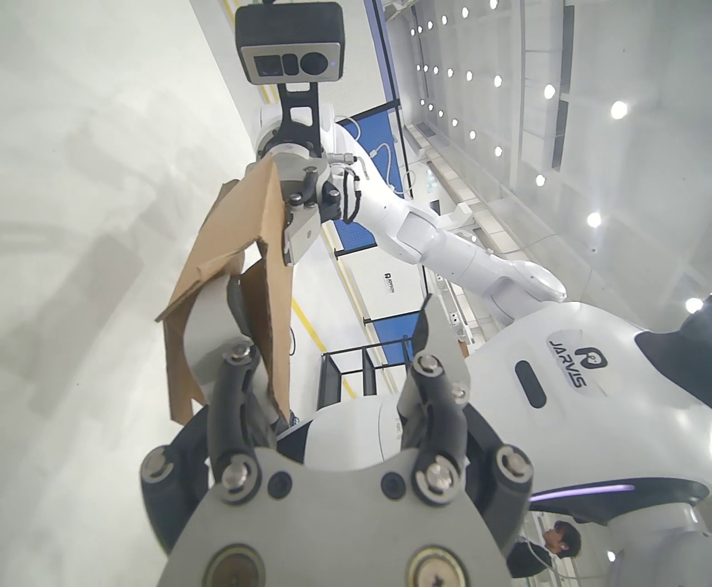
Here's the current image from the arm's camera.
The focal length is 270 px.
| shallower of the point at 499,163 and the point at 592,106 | point at 592,106 |
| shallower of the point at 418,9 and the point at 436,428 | point at 436,428 |
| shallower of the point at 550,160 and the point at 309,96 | point at 309,96 |
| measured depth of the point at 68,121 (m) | 0.21 |
